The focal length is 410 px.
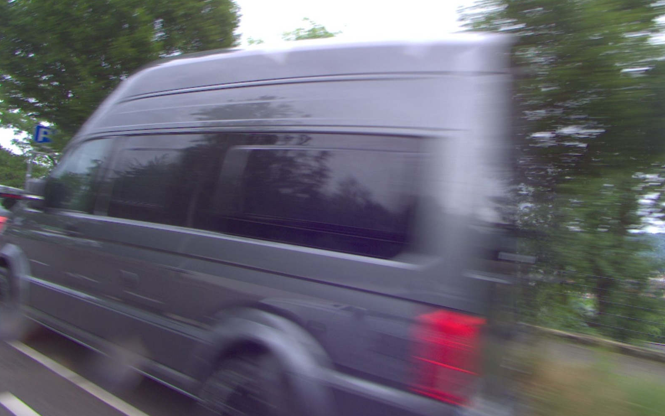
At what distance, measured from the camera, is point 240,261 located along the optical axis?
2675mm

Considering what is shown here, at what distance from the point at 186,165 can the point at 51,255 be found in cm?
189

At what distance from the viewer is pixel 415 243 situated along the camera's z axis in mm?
2116

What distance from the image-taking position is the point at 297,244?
101 inches

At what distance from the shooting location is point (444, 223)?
2.06 metres

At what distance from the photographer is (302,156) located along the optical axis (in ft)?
8.40

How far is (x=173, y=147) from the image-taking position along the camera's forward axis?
3356 millimetres

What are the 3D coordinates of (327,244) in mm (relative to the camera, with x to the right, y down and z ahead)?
(-26, 194, 2304)

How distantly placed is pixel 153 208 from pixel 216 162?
72 centimetres

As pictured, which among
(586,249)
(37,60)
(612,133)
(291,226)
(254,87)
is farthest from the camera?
(586,249)

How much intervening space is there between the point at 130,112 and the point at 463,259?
3245mm

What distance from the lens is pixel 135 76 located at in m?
4.10

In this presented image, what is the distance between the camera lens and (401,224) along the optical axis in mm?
2033

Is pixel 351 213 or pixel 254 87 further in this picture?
pixel 254 87

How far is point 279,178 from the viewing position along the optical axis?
257 centimetres

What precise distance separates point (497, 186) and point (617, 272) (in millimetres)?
8987

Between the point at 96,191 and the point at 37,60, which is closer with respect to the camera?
the point at 96,191

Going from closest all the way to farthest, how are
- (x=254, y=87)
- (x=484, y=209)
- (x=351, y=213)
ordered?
(x=484, y=209), (x=351, y=213), (x=254, y=87)

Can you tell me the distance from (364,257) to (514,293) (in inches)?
41.5

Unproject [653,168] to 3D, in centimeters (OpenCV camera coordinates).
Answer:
(308, -37, 381)

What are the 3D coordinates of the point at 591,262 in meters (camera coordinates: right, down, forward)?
(6.17, 1.26, 9.45)

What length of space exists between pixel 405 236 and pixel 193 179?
168cm

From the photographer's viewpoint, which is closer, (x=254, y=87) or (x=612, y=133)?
(x=254, y=87)
